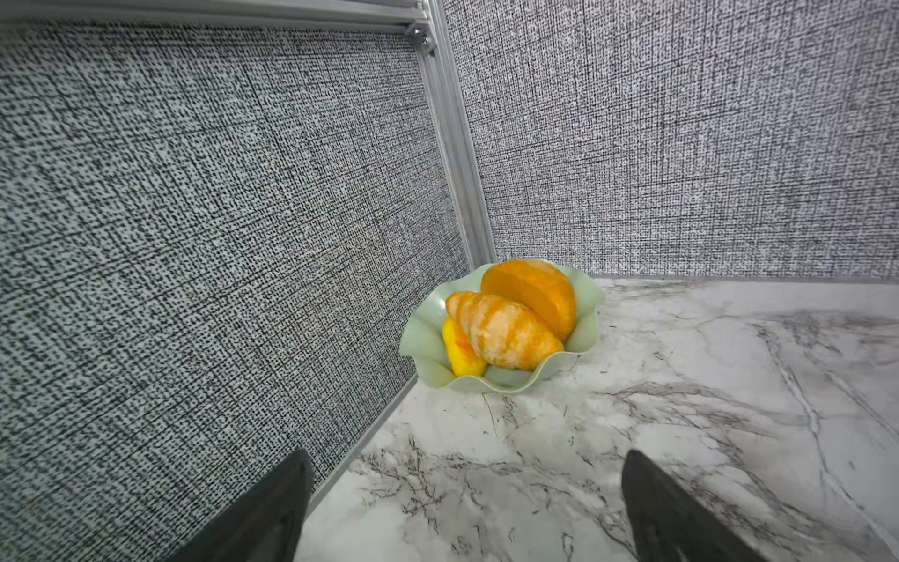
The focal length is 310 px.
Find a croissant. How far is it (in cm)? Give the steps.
Location: (501, 331)
Edges: (448, 313), (556, 352)
Span in pixels = √((556 - 448)² + (352 - 313)²) = 115 px
Physical span ≈ 11.6 cm
Distance from the camera = focal length · physical span / span in pixels = 310 · 11.6 / 115 = 31.3 cm
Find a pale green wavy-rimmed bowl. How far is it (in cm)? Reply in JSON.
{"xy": [418, 336], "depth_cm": 34.1}
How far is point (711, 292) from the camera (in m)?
0.369
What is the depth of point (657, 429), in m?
0.248
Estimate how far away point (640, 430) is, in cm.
25.1
